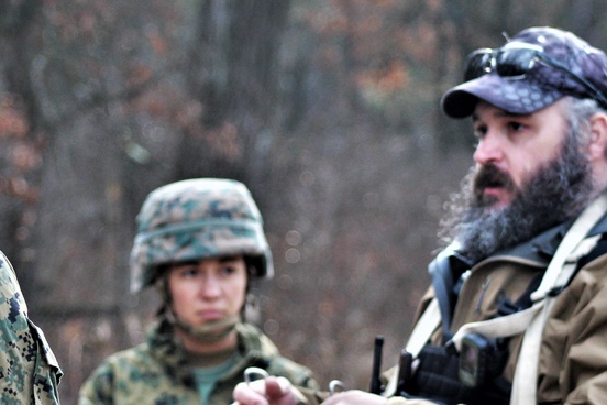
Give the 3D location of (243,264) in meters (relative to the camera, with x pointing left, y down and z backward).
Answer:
(0.27, 0.28, -5.18)

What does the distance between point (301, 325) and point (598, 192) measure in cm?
804

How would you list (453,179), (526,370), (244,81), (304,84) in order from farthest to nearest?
(304,84), (453,179), (244,81), (526,370)

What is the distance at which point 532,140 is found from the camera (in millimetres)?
3812

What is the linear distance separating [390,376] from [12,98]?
957cm

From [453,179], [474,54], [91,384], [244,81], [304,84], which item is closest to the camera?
[474,54]

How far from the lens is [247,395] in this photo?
3679mm

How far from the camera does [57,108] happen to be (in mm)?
14041

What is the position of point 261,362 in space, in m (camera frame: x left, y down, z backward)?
(0.18, 0.68, -4.92)

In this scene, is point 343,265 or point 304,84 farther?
point 304,84

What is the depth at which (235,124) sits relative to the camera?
12618 mm

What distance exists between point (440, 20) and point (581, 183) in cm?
1841

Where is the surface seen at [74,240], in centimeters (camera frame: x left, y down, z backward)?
(255, 42, -1288)

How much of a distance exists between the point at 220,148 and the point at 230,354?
7555 millimetres

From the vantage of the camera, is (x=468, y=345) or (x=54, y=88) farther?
(x=54, y=88)

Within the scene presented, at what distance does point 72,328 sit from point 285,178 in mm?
3520

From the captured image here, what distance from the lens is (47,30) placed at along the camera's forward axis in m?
14.4

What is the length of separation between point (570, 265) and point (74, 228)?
406 inches

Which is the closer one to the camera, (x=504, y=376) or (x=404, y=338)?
(x=504, y=376)

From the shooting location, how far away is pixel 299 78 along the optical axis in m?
24.1

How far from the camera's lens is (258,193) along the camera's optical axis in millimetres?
12326

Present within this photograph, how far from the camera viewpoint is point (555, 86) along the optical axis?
12.5 feet

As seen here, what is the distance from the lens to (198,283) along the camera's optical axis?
4.96 meters
